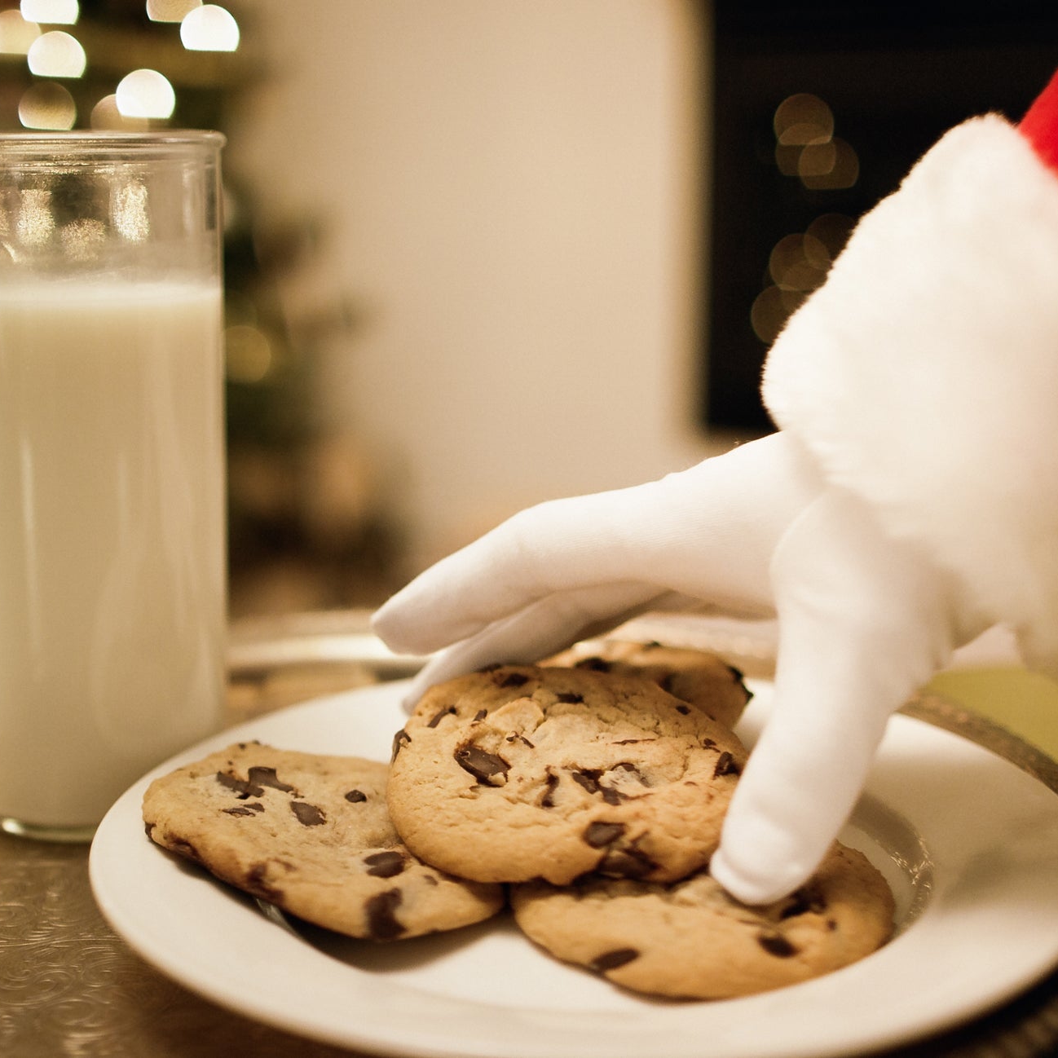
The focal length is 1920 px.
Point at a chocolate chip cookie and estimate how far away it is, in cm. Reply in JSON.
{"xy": [709, 930], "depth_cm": 35.0}
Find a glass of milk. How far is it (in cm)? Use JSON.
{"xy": [78, 457], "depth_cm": 43.1}
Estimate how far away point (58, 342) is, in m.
0.424
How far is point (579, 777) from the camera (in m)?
0.385
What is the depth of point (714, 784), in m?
0.384
